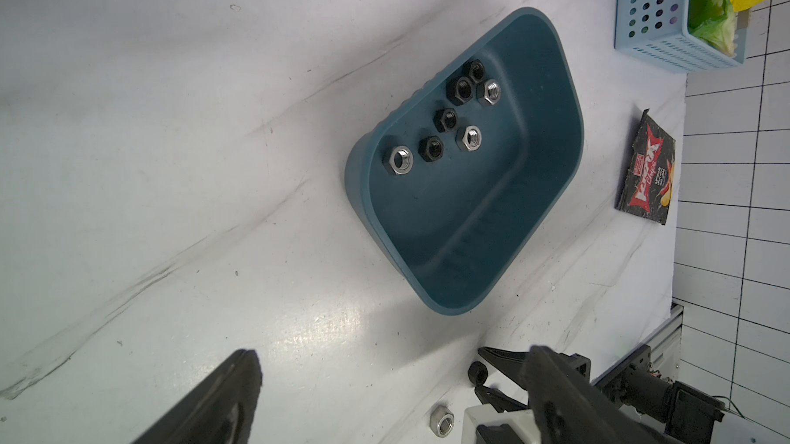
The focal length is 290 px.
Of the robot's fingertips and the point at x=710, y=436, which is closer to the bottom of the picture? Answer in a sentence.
The point at x=710, y=436 is nearer the bottom of the picture than the robot's fingertips.

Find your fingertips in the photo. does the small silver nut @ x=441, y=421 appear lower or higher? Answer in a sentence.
The small silver nut @ x=441, y=421 is lower in the photo.

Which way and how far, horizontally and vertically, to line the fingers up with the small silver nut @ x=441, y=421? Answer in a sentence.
Pointing the fingers straight at the small silver nut @ x=441, y=421 calls for a shift of 61 millimeters to the right and 260 millimeters down.

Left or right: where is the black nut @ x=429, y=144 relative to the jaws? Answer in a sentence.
To center on the black nut @ x=429, y=144, the arm must translate right.

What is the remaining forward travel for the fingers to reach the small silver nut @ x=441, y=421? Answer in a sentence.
To be level with the small silver nut @ x=441, y=421, the gripper must still advance 116 millimeters.

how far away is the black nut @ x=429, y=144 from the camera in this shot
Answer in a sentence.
The depth of the black nut @ x=429, y=144 is 281 millimeters.

